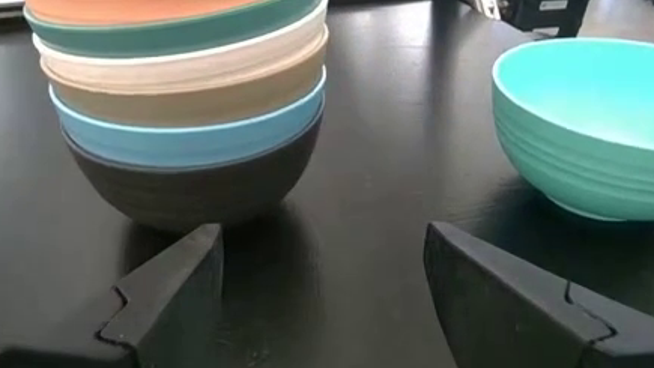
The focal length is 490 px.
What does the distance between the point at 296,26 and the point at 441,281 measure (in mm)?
136

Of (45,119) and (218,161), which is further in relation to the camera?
(45,119)

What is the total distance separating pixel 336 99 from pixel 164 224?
237 mm

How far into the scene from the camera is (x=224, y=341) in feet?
0.754

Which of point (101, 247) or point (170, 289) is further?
point (101, 247)

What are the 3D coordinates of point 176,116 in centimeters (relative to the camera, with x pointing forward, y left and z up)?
(19.6, 6.3, 2.8)

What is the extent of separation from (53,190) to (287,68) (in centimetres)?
21.0

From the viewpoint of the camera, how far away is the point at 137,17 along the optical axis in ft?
0.552

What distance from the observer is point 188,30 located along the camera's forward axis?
17.3 cm

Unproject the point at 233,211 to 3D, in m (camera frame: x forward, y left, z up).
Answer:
(0.238, 0.047, -0.013)

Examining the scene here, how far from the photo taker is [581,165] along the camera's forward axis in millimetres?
260

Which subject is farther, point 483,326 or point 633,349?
point 483,326

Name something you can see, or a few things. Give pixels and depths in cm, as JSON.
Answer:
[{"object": "black bowl", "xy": [191, 184], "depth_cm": 21.5}]

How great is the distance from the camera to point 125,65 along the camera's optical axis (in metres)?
0.179

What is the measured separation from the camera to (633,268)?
279mm

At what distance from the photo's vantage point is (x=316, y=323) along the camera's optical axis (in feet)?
0.793

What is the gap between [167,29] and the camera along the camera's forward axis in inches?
6.74

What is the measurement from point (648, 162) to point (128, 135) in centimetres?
23.9
